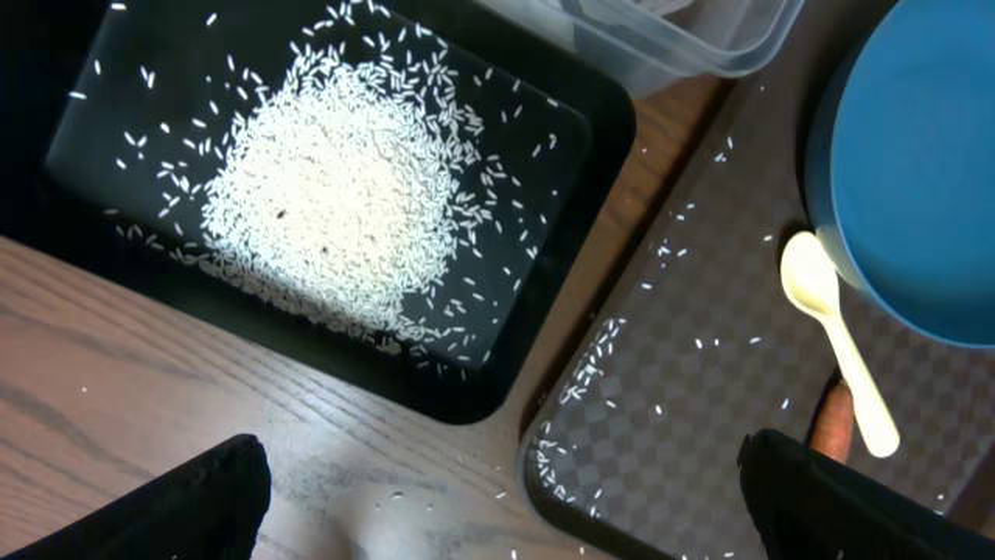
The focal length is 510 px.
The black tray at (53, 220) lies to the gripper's left.
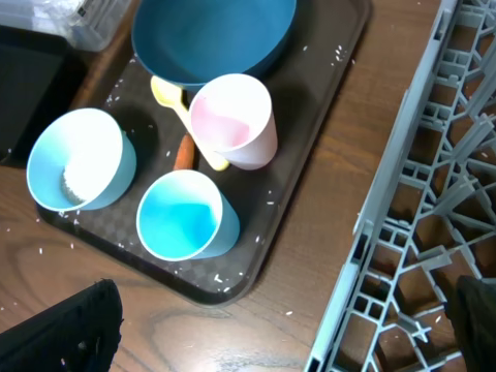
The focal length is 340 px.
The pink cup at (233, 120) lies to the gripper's left.
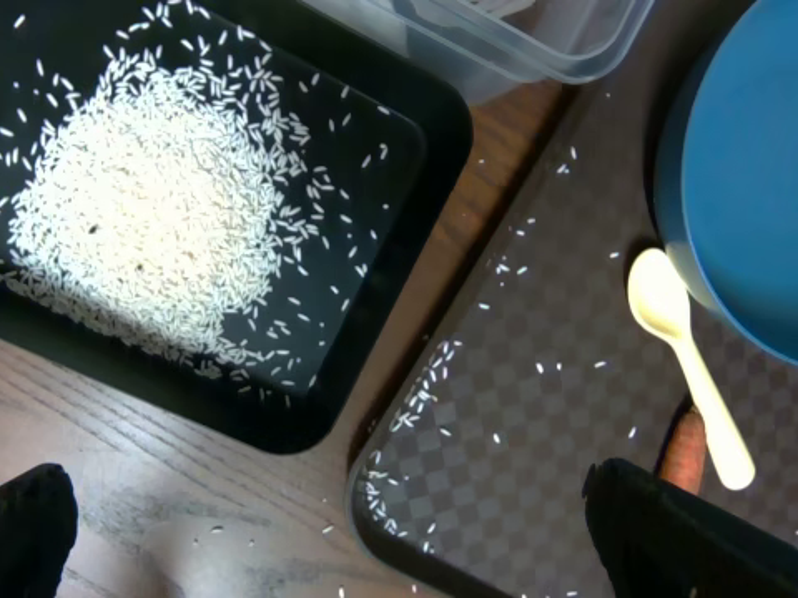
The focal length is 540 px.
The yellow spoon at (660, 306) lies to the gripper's right.
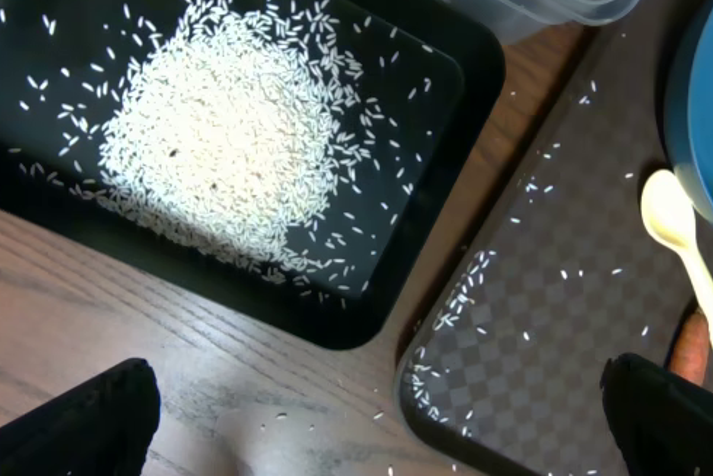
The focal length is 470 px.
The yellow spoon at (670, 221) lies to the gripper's right.
